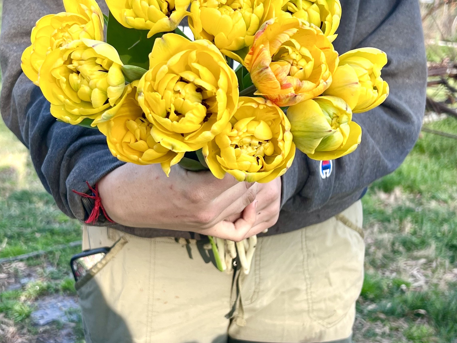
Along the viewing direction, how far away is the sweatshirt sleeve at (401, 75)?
About 1019 mm
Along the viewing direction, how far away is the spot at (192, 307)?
About 1039 mm
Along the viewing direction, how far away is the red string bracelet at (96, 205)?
About 871 mm
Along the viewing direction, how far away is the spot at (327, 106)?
About 589 mm
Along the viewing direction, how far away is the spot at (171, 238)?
About 1029 mm
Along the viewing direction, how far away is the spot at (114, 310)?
About 1037 mm
